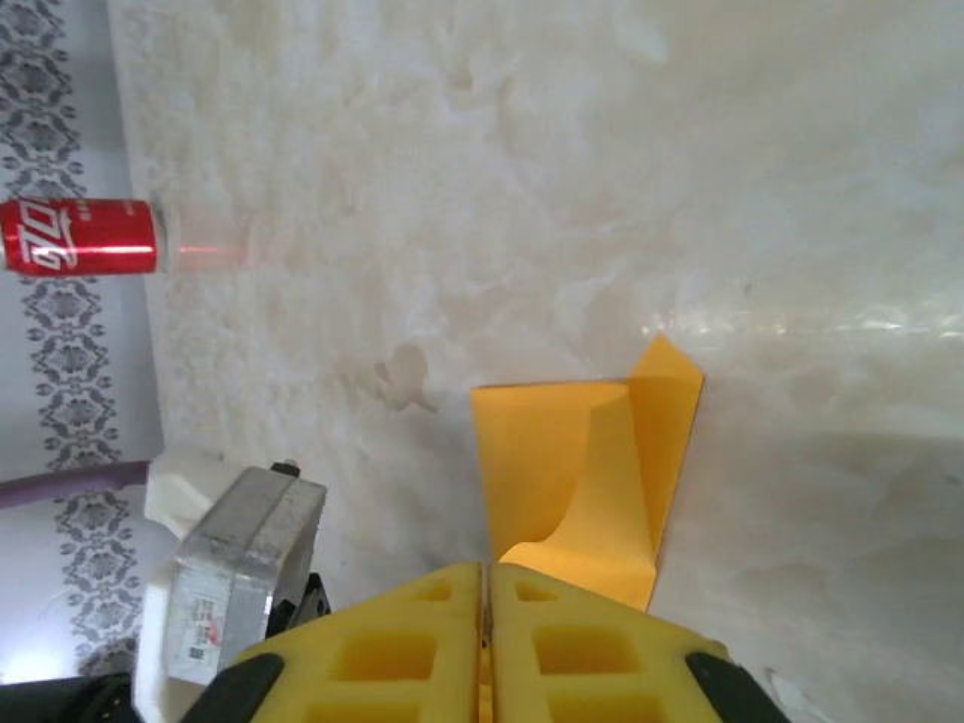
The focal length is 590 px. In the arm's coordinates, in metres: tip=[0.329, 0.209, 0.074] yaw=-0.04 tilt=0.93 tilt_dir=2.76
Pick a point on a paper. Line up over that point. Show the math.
Paper: at (580, 458)
Where the gripper would land: (717, 489)
Offset right in the picture ≈ -0.038 m
Offset up in the picture ≈ -0.002 m
Picture right, in the arm's axes = (cos(yaw), sin(yaw)) = (cos(-0.04), sin(-0.04)) = (0.999, -0.040)
Picture up, in the arm's axes = (-sin(yaw), cos(yaw)) = (0.040, 0.999)
Move = offset right × picture right + offset up × picture up = -0.038 × (0.999, -0.040) + (-0.002) × (0.040, 0.999) = (-0.038, 0.000) m
Goal = tip + move = (0.329, 0.209) + (-0.038, 0.000) = (0.291, 0.209) m
Length of the move = √((-0.038)² + 0.000²) = 0.038 m
Lined up to begin with (within 0.02 m)? 0.038 ≥ 0.02, so no
